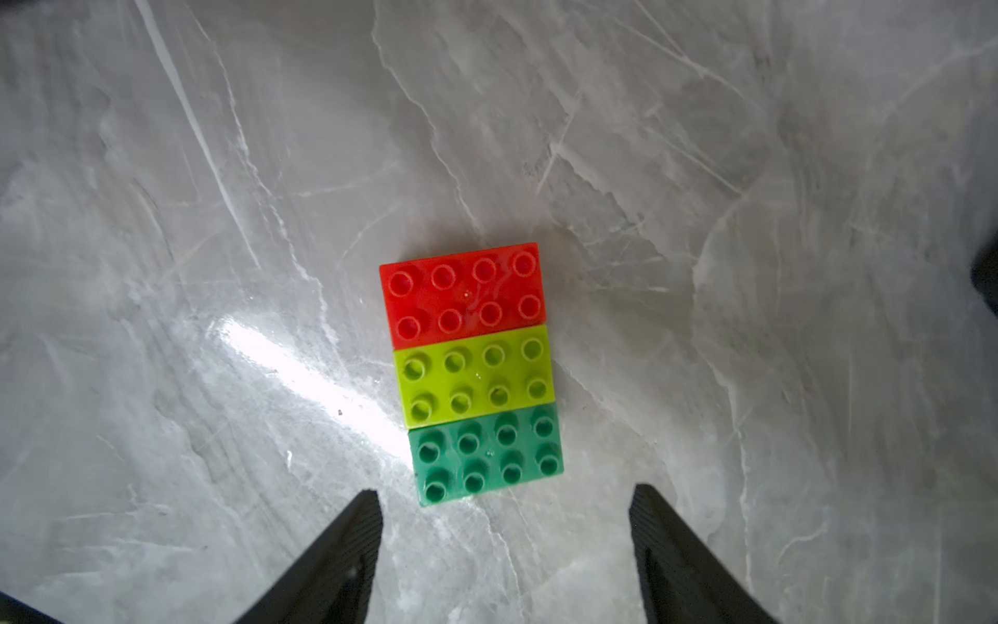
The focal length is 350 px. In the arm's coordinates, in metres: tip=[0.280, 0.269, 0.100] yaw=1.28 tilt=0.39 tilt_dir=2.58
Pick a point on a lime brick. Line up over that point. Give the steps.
Lime brick: pixel (469, 378)
Going straight down, the gripper lands at: (484, 427)
Offset right in the picture ≈ -0.007 m
Offset up in the picture ≈ 0.020 m
Picture right, in the arm's axes = (cos(yaw), sin(yaw)) = (cos(1.28), sin(1.28)) = (0.287, 0.958)
Picture up, in the arm's axes = (-sin(yaw), cos(yaw)) = (-0.958, 0.287)
Move = offset right * picture right + offset up * picture up = -0.007 * (0.287, 0.958) + 0.020 * (-0.958, 0.287) = (-0.021, -0.001) m
New position = tip + move = (0.280, 0.269) + (-0.021, -0.001) = (0.259, 0.268) m
Length of the move = sqrt((-0.021)^2 + (-0.001)^2) = 0.021 m
Lined up to begin with (within 0.02 m)? 0.021 >= 0.02, so no
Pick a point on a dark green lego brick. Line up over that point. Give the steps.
Dark green lego brick: pixel (494, 451)
Going straight down, the gripper lands at: (484, 427)
Offset right in the picture ≈ 0.004 m
Offset up in the picture ≈ -0.010 m
Picture right, in the arm's axes = (cos(yaw), sin(yaw)) = (cos(1.28), sin(1.28)) = (0.287, 0.958)
Picture up, in the arm's axes = (-sin(yaw), cos(yaw)) = (-0.958, 0.287)
Move = offset right * picture right + offset up * picture up = 0.004 * (0.287, 0.958) + (-0.010) * (-0.958, 0.287) = (0.011, 0.001) m
New position = tip + move = (0.280, 0.269) + (0.011, 0.001) = (0.291, 0.270) m
Length of the move = sqrt(0.011^2 + 0.001^2) = 0.011 m
Lined up to begin with (within 0.02 m)? 0.011 < 0.02, so yes
